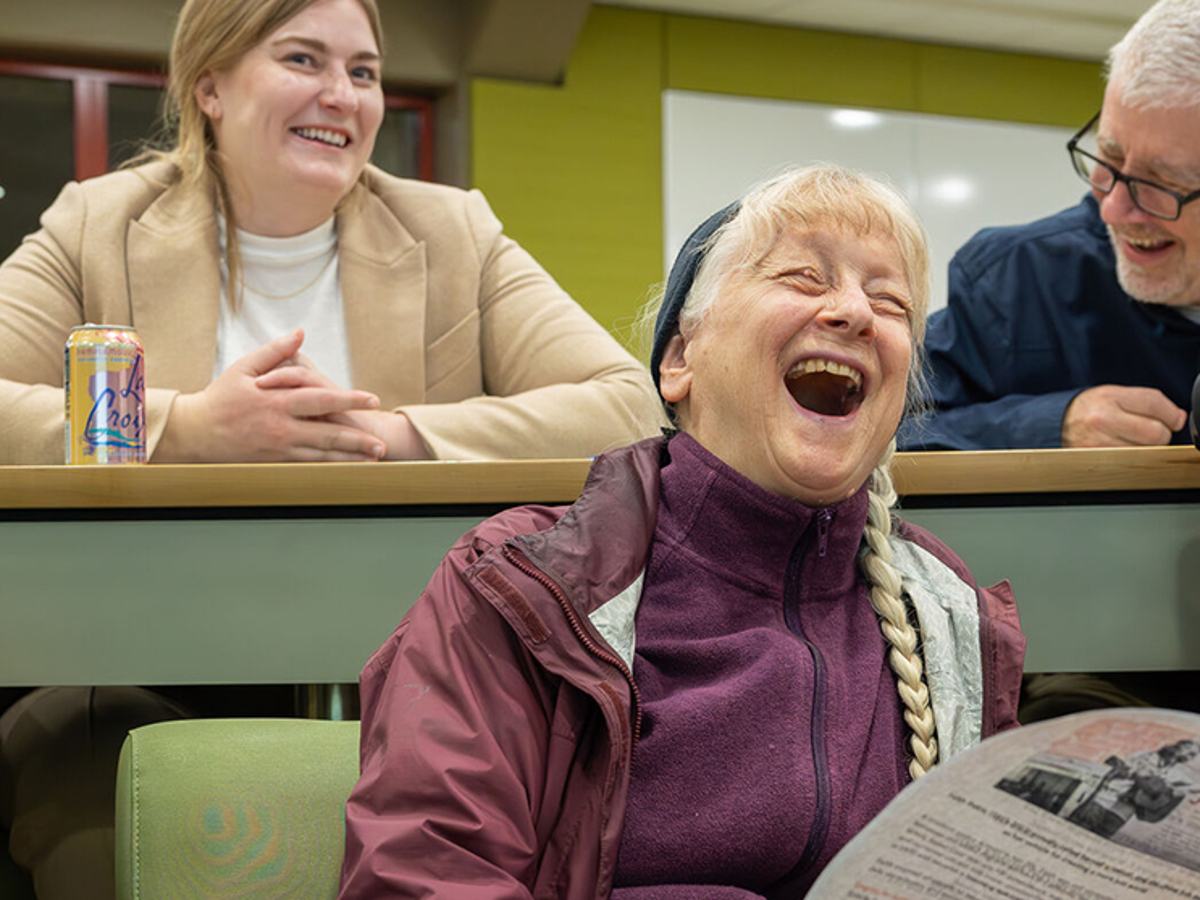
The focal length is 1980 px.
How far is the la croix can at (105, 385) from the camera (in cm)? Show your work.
Edge pixels: (105, 324), (104, 464)
Real size ≈ 14.0 cm
Size in the image = √((105 - 104)² + (464 - 324)²) = 140 px
Distance from the camera = focal length · real size / size in the image = 1980 · 14.0 / 140 = 198.0 cm
